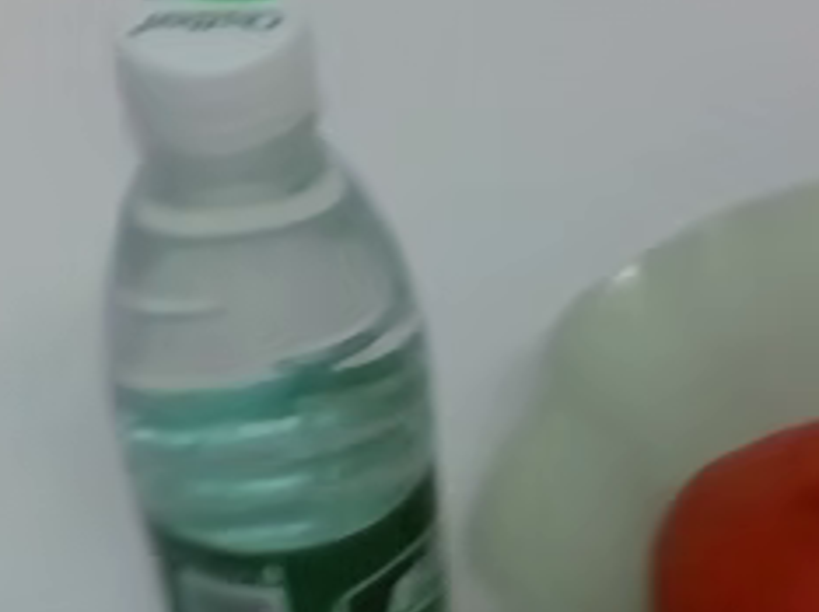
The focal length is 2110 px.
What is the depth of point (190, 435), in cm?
37.4
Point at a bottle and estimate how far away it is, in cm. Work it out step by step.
Pixel: (264, 333)
Endpoints: (116, 401), (426, 373)
Span in pixels = sqrt((426 - 116)**2 + (401 - 373)**2) = 311 px
True span ~ 5.6 cm
Depth = focal length * true span / span in pixels = 2110 * 5.6 / 311 = 38.0 cm
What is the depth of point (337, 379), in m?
0.37
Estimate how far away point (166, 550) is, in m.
0.40
